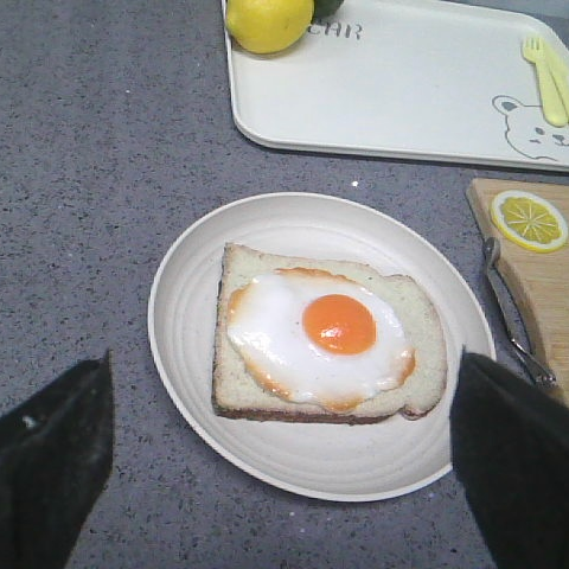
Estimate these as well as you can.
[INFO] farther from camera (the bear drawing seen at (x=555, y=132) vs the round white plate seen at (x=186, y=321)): the bear drawing
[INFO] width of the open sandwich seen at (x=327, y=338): 13.2 cm
